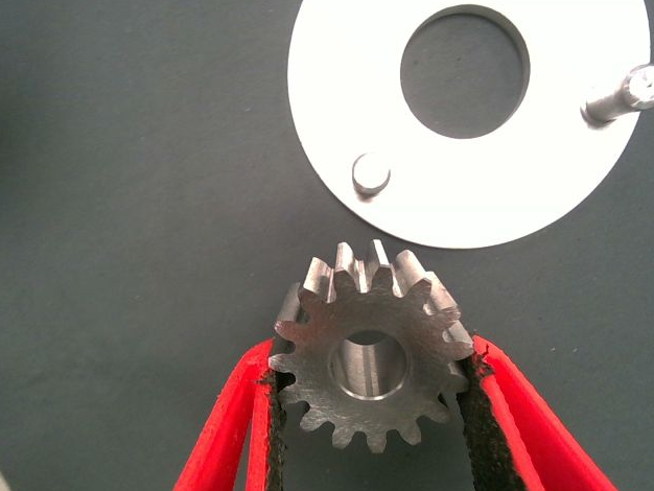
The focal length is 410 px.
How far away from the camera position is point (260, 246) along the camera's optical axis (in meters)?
0.18

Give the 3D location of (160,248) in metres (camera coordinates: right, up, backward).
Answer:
(-0.074, -0.001, -0.180)

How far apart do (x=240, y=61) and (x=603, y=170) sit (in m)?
0.15

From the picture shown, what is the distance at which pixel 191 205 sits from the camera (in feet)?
0.58

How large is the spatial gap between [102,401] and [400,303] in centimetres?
17.9

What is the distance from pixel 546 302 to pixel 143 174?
18.2 cm

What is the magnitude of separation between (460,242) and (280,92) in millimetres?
97

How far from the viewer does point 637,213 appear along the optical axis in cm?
16.0

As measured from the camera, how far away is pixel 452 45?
161 mm

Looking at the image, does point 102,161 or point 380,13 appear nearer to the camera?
point 380,13

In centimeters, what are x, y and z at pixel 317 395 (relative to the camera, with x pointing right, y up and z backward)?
(-0.2, -3.1, -8.2)

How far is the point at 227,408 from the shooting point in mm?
71

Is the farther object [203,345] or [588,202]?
[203,345]

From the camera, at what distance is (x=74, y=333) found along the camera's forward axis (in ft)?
0.62

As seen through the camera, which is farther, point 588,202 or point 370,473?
point 370,473

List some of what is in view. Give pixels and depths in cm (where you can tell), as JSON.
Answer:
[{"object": "planetary gear", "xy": [369, 345]}, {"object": "disc", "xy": [340, 131], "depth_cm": 16.4}]

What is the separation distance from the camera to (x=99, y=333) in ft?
0.61

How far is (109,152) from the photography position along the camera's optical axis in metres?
0.18
